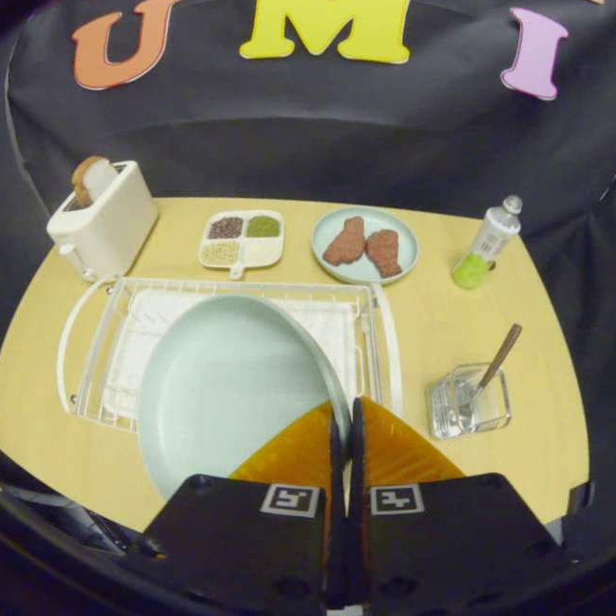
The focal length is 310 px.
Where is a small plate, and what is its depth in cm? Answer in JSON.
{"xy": [359, 272], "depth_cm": 53.2}
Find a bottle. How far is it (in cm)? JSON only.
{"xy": [498, 229], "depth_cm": 42.1}
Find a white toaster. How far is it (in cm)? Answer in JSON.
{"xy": [97, 232], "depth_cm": 34.2}
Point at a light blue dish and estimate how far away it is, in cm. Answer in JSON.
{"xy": [240, 372], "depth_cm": 19.6}
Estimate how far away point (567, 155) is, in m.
0.592
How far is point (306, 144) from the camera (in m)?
0.613
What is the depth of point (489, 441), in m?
0.361
